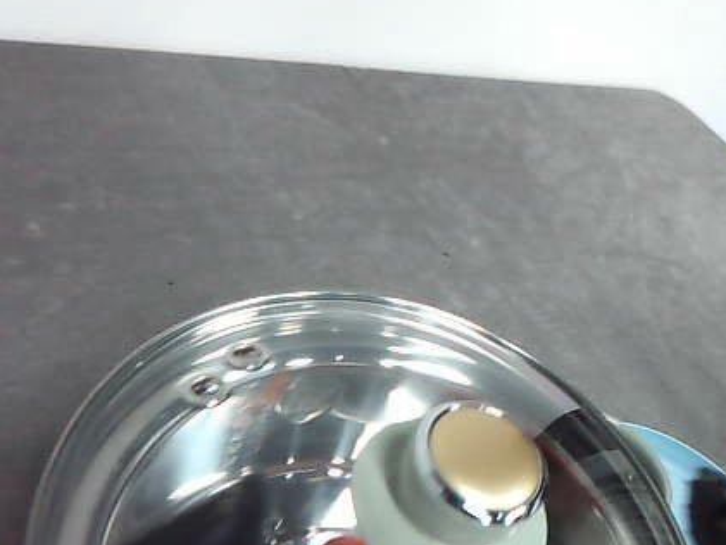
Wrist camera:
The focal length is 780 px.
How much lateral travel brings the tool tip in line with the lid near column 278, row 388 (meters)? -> left by 0.08
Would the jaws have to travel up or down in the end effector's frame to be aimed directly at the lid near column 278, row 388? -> down
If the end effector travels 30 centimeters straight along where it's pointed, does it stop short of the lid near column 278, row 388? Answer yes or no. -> no
